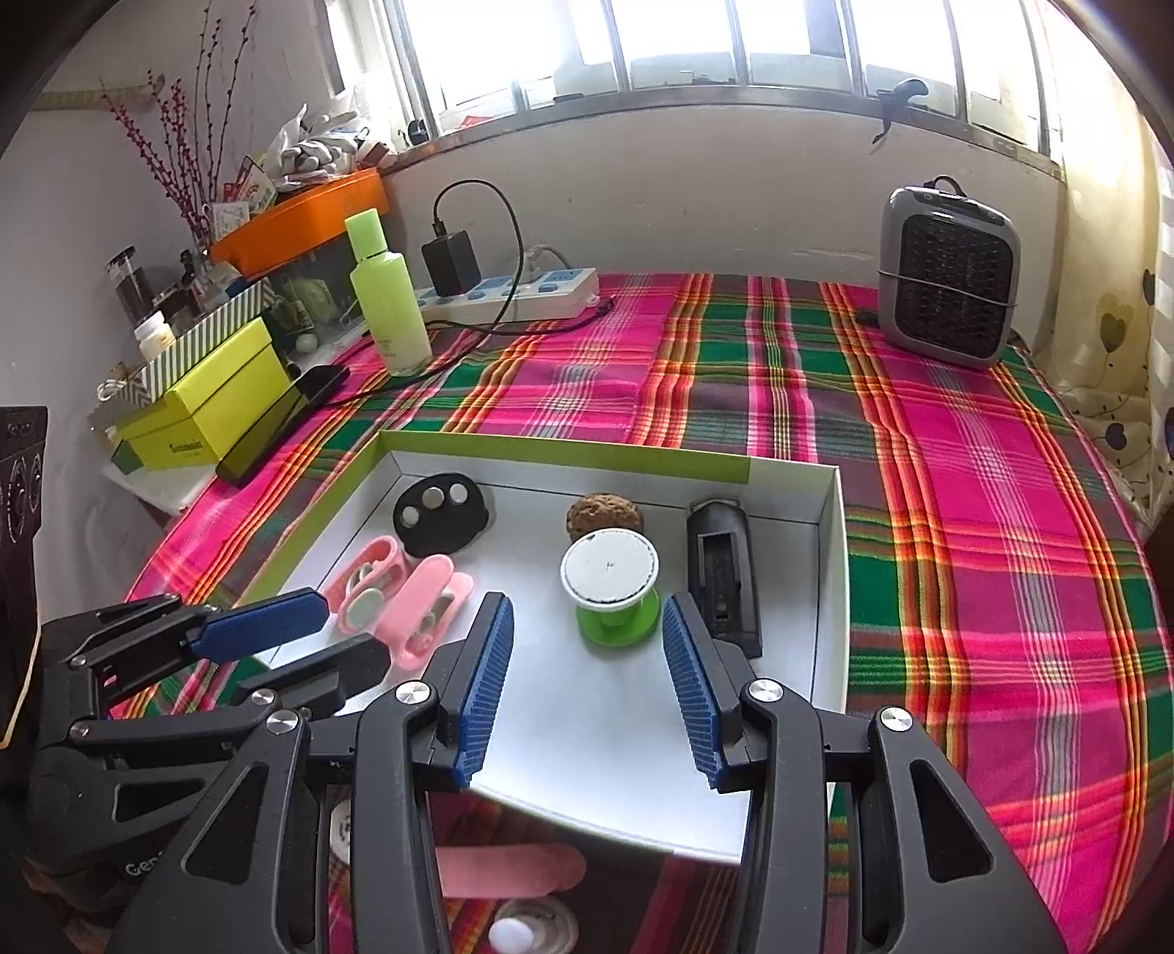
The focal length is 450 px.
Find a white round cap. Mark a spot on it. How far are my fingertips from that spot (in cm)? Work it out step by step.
Where the fingertips would meet: at (587, 617), depth ≈ 12.9 cm
White round cap: at (609, 568), depth ≈ 15.3 cm
Ahead = object depth - fingertip depth = 15.3 - 12.9 = 2.4 cm
Right of the fingertips ≈ 0.8 cm
Down from the fingertips ≈ -1.1 cm
Straight-line distance = √(ahead² + right² + down²) = √(2.4² + 0.8² + (-1.1)²) = 2.8 cm
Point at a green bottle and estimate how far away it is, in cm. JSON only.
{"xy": [381, 279], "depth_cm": 31.6}
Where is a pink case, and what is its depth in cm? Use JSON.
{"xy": [413, 624], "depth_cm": 16.1}
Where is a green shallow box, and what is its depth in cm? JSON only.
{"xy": [205, 412], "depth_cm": 33.4}
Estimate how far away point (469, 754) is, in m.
0.070
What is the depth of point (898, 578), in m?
0.157
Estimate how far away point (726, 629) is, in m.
0.140
